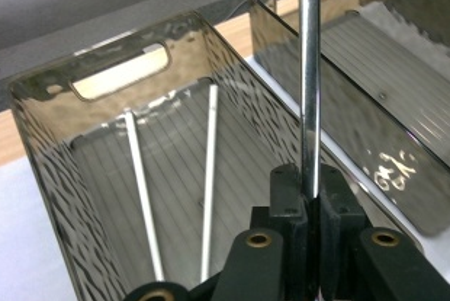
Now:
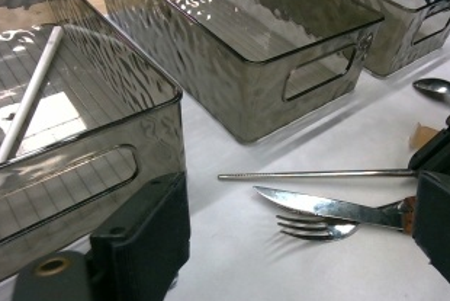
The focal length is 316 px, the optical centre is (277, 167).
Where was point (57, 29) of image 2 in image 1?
[214, 90]
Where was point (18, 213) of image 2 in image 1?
out of view
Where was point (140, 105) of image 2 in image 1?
hidden
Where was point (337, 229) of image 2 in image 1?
out of view
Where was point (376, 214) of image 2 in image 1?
out of view
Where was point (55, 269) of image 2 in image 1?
on the gripper
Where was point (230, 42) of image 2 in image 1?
[384, 88]
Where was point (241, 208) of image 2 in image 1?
out of view
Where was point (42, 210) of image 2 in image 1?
out of view
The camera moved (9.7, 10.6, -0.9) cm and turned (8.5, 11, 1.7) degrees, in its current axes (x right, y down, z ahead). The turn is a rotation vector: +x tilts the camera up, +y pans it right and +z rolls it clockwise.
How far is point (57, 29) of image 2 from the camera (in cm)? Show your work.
Match in image 1: (214, 90)
Lens distortion: small
Without the rotation = (214, 90) rotated by (-8.5, -11, -1.7) degrees = (148, 138)
Disparity in y = 138 − 29 = 109 px
Pixels from centre = 138 − 167 = -29 px
Depth = (focal length × move down − pixels from centre × move ahead) ÷ disparity = (316 × 10.6 − (-29) × (-0.9)) ÷ 109 = (3349.6 − 26.1) ÷ 109 = 3323.5 ÷ 109 = 30.5 cm
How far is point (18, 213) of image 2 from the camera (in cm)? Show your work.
Match in image 1: out of view, so can't triangulate
Depth by eye ≈ 19.2 cm
